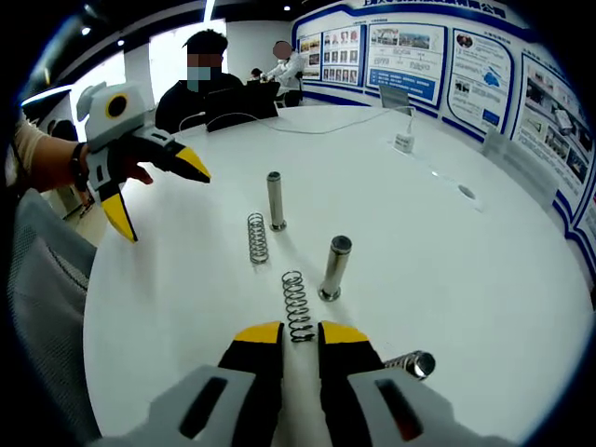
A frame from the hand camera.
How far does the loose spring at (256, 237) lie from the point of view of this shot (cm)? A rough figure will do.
about 18 centimetres
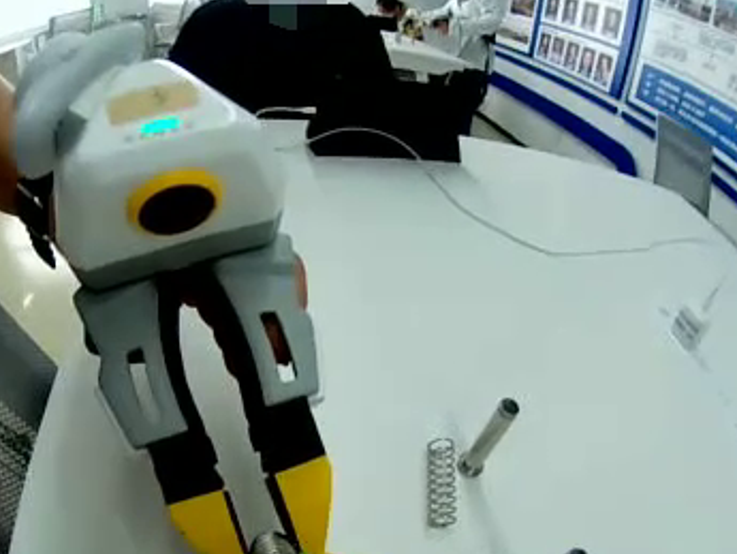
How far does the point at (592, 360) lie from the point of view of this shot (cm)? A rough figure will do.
about 35 centimetres
